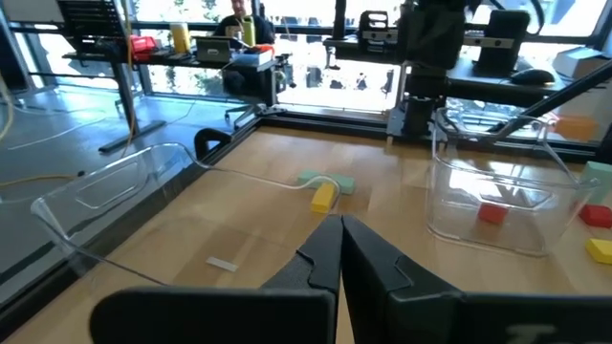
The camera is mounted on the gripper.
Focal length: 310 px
Question: is the yellow block at <321, 204> close enough for the fingertips if they can only reach 90 cm?
A. No
B. Yes
Answer: B.

Question: Which sideways direction should the gripper take to line up with the red block at <491, 213>?
A. left
B. right
Answer: B.

